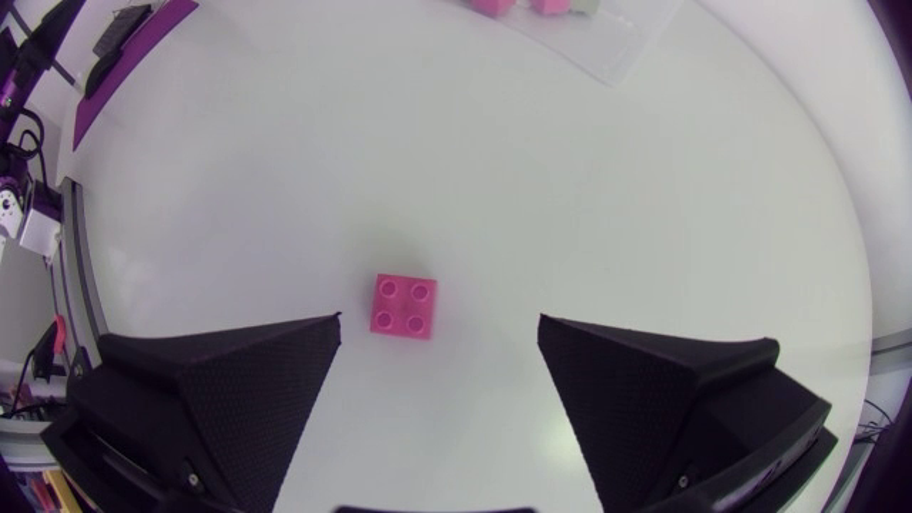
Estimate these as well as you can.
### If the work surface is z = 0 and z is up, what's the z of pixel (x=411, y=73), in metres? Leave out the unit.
0.000

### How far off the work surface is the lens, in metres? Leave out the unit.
0.183

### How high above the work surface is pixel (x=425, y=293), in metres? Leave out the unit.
0.018

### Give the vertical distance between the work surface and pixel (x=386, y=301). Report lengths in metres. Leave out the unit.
0.018

